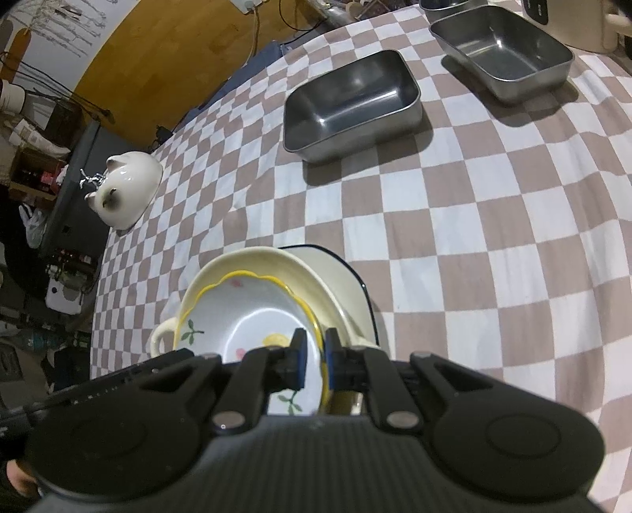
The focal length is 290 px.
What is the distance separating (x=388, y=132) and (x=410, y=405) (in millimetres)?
230

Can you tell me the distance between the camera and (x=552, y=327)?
0.459ft

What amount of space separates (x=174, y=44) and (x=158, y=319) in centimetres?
104.8

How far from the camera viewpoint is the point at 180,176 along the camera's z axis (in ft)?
1.475

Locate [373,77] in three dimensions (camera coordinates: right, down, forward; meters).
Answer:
(0.058, -0.201, 0.257)

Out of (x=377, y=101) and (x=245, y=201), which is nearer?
(x=377, y=101)

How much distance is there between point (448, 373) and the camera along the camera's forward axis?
76mm

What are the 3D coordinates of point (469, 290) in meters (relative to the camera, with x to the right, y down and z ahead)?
(0.103, 0.015, 0.179)

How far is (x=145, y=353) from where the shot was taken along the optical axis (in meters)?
0.359

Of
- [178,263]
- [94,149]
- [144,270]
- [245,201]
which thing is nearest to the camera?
[245,201]

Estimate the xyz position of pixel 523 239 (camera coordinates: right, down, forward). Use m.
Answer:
(0.142, -0.020, 0.165)

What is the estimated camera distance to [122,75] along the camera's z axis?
0.792 metres

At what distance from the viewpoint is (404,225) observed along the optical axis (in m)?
0.217

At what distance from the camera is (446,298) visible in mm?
186

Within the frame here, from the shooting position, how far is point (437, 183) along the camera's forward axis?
21.2 centimetres

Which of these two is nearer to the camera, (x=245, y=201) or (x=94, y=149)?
(x=245, y=201)

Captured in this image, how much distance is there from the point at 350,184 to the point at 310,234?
58mm

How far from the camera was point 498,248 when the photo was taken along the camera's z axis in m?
0.174

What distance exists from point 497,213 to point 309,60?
35.9cm

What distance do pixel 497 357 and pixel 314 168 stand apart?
0.236 meters

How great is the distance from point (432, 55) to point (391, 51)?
0.070 m

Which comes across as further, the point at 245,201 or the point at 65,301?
the point at 65,301

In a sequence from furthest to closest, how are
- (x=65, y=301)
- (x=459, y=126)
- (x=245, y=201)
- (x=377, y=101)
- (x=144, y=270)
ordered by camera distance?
1. (x=65, y=301)
2. (x=144, y=270)
3. (x=245, y=201)
4. (x=377, y=101)
5. (x=459, y=126)
